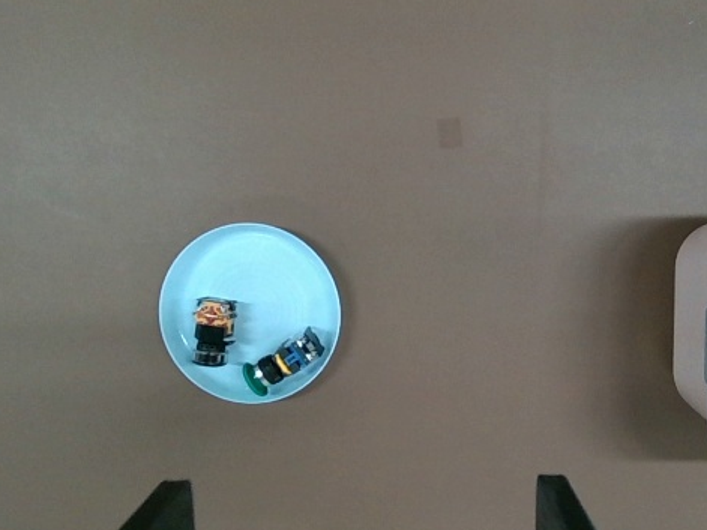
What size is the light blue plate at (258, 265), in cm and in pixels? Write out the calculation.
Real span ≈ 18.4 cm
Opposite edges: (159, 313), (339, 313)
Span in the image = 339 - 159 = 180 px
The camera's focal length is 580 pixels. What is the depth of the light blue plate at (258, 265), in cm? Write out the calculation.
Depth = focal length * real span / span in the image = 580 * 18.4 / 180 = 59.3 cm
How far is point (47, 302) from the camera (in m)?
0.607
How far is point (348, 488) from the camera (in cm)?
61.8
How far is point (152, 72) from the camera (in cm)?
58.7
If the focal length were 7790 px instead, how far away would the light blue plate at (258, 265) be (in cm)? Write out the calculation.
Depth = focal length * real span / span in the image = 7790 * 18.4 / 180 = 796.3 cm
